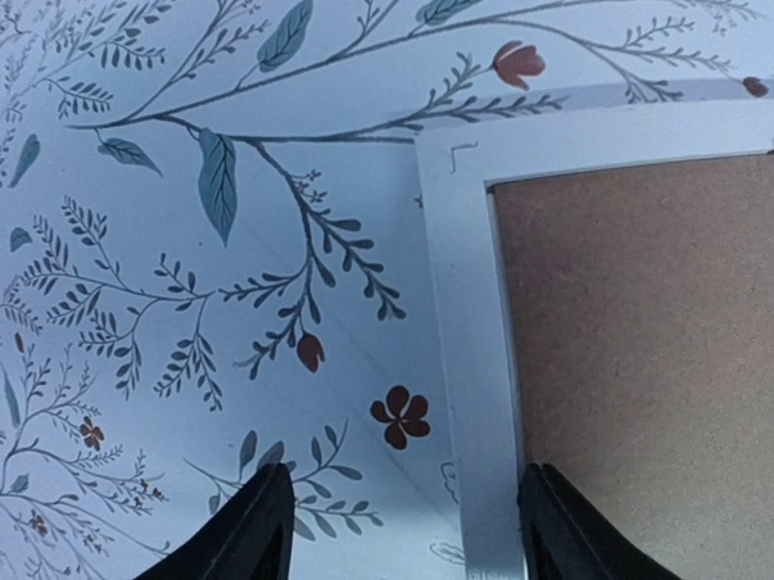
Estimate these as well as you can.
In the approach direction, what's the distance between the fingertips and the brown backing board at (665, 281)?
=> Looks like 2cm.
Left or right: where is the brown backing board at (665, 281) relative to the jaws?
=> Should be right.
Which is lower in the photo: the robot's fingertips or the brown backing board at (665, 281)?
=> In the photo, the robot's fingertips appear lower than the brown backing board at (665, 281).
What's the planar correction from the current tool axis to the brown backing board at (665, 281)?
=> It's 6cm right and 4cm up in the gripper's frame.
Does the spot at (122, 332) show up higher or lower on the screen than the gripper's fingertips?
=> In the picture, the spot at (122, 332) appears higher than the gripper's fingertips.
